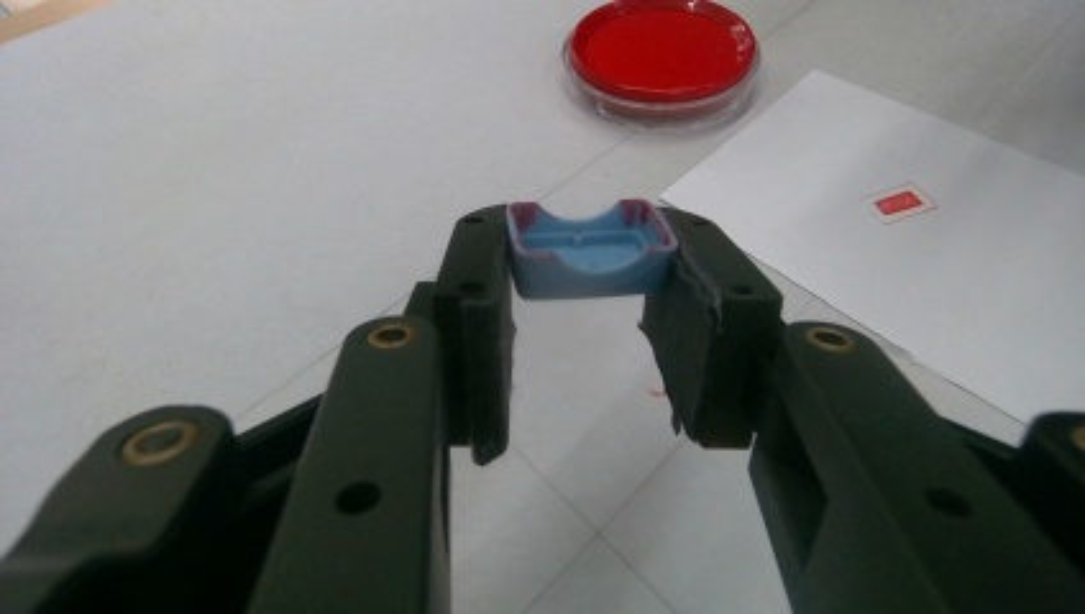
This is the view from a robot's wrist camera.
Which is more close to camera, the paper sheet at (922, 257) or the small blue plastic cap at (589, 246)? The small blue plastic cap.
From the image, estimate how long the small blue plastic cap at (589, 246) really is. 2.3 cm.
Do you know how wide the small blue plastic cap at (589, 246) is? 1.2 cm.
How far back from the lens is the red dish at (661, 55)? 22.6 cm.
